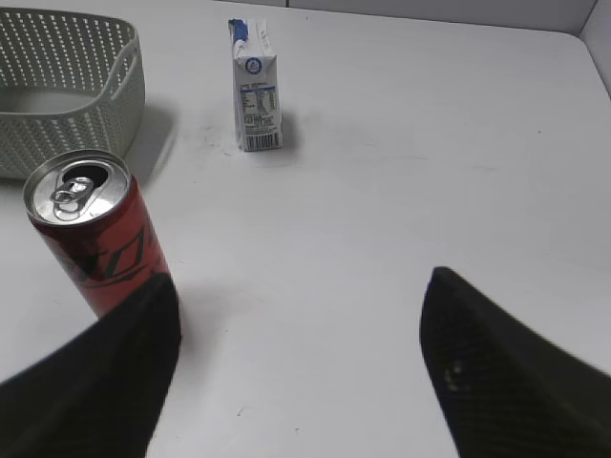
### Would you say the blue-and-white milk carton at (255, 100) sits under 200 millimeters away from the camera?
No

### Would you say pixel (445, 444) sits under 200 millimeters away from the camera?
No

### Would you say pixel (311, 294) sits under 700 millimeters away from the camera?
Yes

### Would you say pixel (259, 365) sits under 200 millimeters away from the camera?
No

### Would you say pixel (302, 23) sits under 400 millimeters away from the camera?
No

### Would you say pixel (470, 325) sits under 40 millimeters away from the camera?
No

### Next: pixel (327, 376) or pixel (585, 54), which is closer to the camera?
Pixel (327, 376)

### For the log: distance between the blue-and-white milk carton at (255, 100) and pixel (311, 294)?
About 188 millimeters

